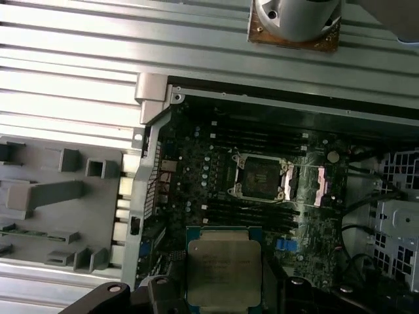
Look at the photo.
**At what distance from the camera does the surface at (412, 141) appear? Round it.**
38 centimetres

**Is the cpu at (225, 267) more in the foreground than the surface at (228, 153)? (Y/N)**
Y

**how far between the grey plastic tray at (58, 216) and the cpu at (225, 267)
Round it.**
40 centimetres

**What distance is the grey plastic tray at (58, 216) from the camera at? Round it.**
44 centimetres

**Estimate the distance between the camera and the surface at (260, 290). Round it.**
15 centimetres

